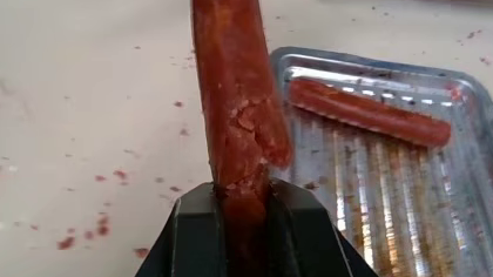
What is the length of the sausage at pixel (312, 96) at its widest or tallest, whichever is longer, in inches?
3.7 in
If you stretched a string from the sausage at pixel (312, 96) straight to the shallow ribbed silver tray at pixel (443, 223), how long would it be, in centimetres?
9.5 cm
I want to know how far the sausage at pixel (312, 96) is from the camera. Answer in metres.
0.258 m
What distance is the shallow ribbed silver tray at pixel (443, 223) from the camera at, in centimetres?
23.7 cm
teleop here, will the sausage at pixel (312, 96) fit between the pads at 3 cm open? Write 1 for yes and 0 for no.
1
